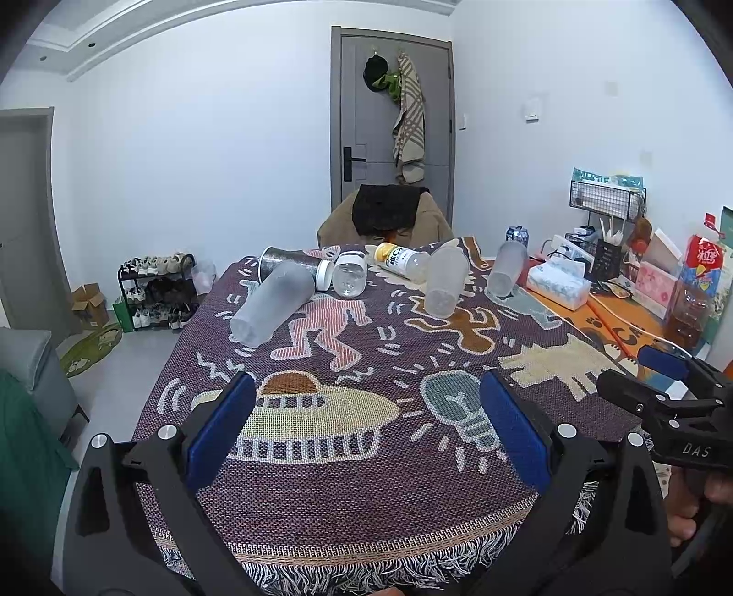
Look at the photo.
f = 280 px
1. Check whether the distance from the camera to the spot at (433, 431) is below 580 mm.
yes
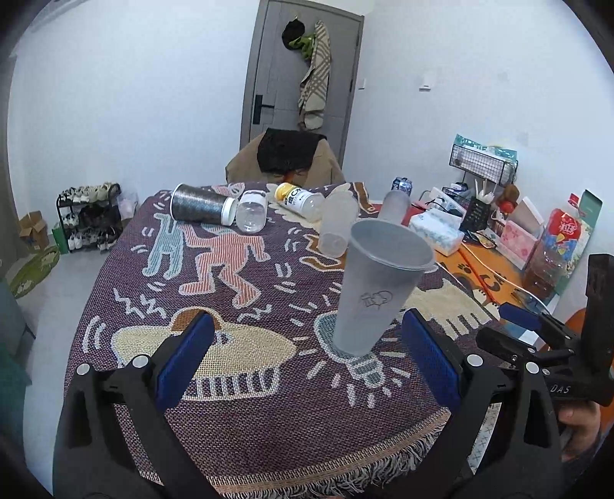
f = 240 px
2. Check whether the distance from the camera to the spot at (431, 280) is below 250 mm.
no
